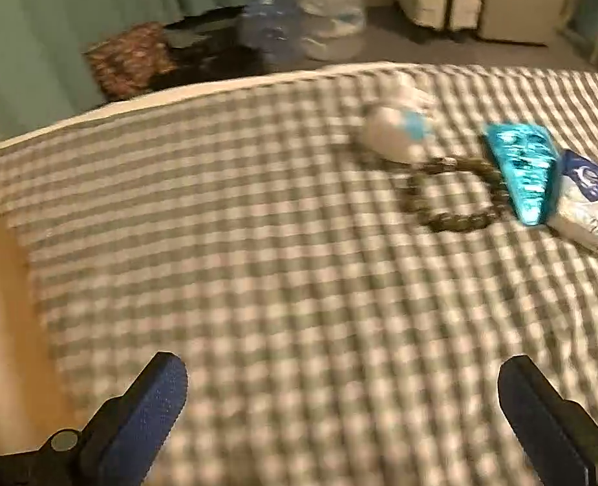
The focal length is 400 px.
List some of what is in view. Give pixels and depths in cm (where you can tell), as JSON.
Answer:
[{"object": "shiny teal packet", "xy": [525, 171], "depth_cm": 28.2}, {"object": "dark bead bracelet", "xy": [451, 199]}]

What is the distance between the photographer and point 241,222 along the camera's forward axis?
299 millimetres

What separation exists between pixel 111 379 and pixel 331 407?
154 mm

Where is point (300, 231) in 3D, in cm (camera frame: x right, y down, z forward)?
(0.1, -0.9, 29.0)

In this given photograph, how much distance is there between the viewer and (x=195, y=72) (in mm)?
1306

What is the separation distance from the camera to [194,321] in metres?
0.264

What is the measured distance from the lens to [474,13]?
1.281 metres

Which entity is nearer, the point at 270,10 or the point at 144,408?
the point at 144,408

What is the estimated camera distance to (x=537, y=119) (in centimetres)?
32.1

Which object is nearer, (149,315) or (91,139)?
(149,315)

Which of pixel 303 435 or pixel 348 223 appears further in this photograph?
pixel 348 223

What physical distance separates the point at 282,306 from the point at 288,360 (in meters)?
0.037

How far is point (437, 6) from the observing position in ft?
4.166

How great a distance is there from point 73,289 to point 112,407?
250 millimetres

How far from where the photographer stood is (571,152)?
0.900 feet

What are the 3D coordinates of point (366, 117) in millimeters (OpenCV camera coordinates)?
(54, -104, 314)

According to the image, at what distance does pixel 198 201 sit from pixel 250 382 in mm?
149

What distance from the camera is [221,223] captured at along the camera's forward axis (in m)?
0.300
